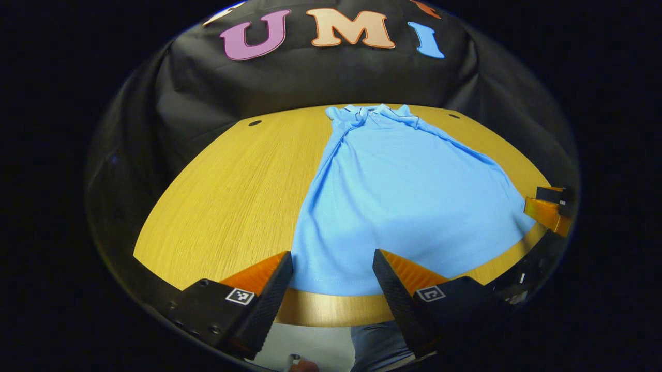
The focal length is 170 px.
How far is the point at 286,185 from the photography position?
0.23 m

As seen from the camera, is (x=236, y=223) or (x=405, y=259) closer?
(x=405, y=259)

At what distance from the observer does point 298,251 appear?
0.15 metres

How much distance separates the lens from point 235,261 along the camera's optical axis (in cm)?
14.3

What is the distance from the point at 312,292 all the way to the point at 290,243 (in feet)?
0.20

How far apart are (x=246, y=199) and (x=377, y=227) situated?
0.594 feet

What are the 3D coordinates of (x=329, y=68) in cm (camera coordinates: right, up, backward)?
(-0.6, 52.3, -47.7)

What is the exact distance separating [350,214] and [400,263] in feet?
0.29

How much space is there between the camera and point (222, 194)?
0.23m

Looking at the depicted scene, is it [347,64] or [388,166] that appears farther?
[347,64]

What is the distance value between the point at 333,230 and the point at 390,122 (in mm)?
378

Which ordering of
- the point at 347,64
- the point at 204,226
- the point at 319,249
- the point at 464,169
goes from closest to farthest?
the point at 319,249
the point at 204,226
the point at 464,169
the point at 347,64

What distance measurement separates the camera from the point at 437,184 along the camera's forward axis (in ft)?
0.68

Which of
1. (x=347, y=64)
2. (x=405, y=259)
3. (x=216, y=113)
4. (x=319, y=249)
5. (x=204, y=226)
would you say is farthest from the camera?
(x=216, y=113)

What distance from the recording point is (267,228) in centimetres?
17.7

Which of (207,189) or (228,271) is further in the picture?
(207,189)

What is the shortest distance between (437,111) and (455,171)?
554mm

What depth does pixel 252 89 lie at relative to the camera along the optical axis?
507 millimetres

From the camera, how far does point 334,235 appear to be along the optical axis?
0.545 ft

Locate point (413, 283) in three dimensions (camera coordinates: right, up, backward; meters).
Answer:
(0.053, -0.069, -0.080)

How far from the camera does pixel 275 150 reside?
324mm

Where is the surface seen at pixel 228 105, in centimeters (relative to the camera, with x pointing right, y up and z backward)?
(-44.9, 41.5, -53.8)

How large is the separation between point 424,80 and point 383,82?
20.5 centimetres
